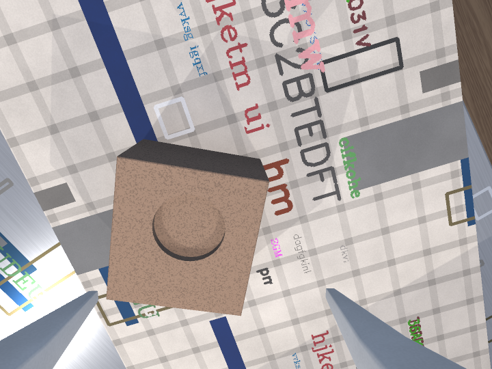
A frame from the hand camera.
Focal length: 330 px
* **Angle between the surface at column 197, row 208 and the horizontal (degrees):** 0°
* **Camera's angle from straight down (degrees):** 17°
